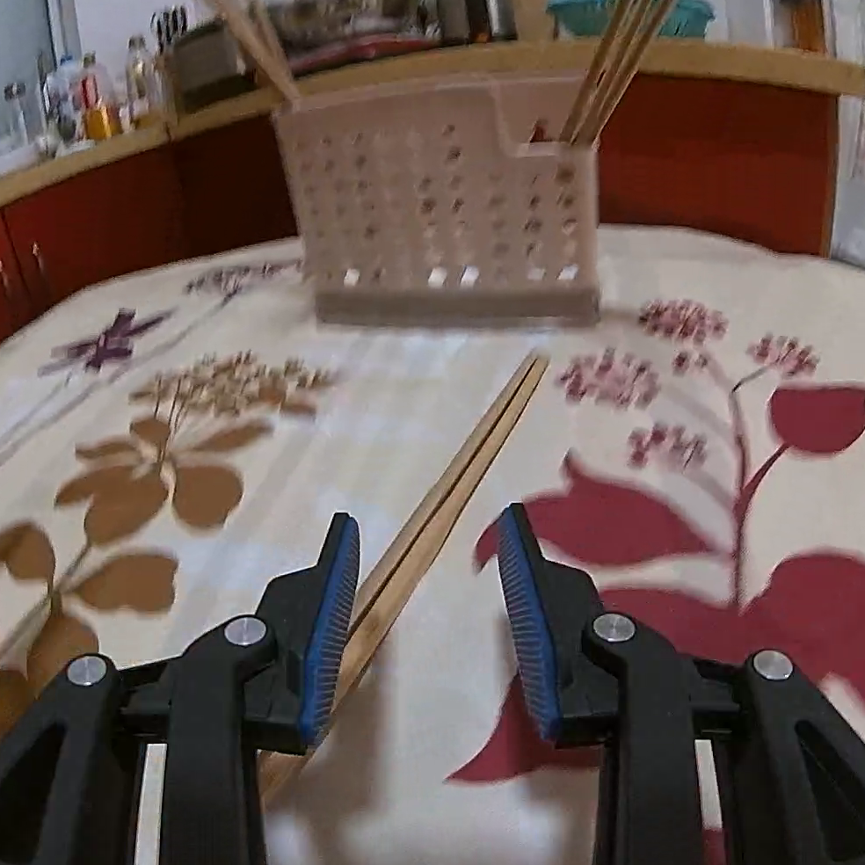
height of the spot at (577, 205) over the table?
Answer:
It's 7.3 cm up.
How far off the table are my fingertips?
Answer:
The drop is 4.1 cm.
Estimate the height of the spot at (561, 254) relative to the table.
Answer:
It's 4.5 cm up.
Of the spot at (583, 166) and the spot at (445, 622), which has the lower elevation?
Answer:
The spot at (445, 622) is lower.
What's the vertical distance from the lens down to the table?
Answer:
The camera is at 14.0 cm.
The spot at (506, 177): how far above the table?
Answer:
Its height is 8.9 cm.
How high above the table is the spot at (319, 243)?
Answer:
It's 5.6 cm up.
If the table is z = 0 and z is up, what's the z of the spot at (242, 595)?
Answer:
Its height is 0.0 cm.
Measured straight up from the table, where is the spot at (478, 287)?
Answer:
Its height is 2.6 cm.
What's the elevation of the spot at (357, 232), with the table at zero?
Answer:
It's 6.2 cm up.
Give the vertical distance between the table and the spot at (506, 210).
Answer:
Its height is 7.1 cm.
